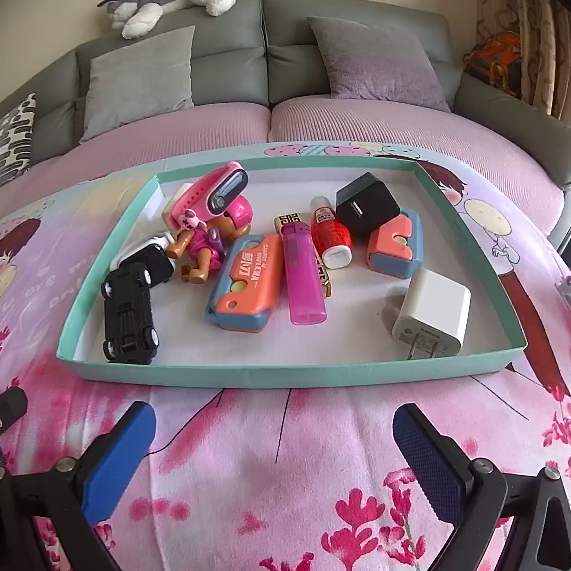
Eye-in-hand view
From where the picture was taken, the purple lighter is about 6.0 inches away.
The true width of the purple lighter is 0.7 inches.
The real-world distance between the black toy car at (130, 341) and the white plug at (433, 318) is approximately 6.8 inches.
